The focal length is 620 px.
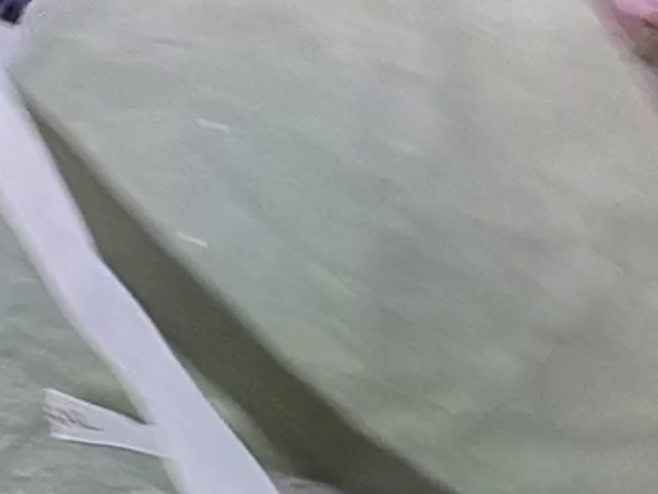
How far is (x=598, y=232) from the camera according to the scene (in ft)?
0.295

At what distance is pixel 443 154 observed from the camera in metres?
0.096

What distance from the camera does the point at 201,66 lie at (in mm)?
107

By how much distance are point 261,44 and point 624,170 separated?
0.062m

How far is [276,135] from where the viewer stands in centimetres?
10.6

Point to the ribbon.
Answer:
(97, 316)

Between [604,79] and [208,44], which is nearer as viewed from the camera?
[604,79]

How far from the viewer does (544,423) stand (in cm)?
10.4

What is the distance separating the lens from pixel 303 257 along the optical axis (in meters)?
0.112

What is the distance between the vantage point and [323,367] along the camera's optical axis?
118 millimetres

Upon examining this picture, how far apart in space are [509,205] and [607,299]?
0.022 m

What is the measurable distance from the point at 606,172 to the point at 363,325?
0.165 ft

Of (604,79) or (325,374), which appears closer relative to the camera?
(604,79)

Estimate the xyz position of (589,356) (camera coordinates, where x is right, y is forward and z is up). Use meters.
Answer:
(0.043, 0.096, -0.018)

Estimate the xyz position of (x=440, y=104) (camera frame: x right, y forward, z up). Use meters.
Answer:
(0.017, 0.093, 0.022)

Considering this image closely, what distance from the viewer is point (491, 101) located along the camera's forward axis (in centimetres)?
9.0

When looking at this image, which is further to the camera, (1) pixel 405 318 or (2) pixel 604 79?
(1) pixel 405 318
